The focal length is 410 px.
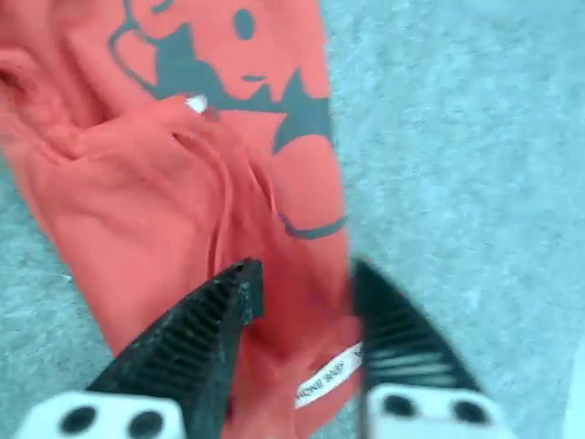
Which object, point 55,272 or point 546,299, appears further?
point 546,299

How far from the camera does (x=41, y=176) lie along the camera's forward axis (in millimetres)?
134

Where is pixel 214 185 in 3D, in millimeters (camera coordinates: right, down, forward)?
(-27, -11, 153)

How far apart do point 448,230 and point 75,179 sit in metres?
0.186

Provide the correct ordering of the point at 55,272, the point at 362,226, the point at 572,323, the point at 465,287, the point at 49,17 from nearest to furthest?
the point at 49,17 < the point at 55,272 < the point at 362,226 < the point at 465,287 < the point at 572,323

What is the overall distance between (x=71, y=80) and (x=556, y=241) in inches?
11.11

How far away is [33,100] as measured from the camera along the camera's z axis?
0.459 feet

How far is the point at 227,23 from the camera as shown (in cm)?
16.0

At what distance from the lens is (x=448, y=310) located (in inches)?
9.79

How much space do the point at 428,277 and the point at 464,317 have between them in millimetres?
45

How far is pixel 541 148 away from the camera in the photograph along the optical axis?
0.239m

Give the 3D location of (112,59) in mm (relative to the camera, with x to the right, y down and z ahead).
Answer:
(-62, -55, 148)

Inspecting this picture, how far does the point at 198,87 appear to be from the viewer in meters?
0.160

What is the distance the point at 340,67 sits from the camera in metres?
0.182

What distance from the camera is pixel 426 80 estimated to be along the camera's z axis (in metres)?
0.199

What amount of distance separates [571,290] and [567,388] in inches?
3.62

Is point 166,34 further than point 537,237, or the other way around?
point 537,237

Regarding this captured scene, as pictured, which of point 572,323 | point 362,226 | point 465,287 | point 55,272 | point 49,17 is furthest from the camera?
point 572,323

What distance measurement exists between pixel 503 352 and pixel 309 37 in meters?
0.240

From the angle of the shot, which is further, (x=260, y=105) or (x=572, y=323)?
(x=572, y=323)

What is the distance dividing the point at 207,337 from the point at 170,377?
1.4cm

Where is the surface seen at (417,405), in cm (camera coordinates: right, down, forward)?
(2.4, 3.5, 7.6)

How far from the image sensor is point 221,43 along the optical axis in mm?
161
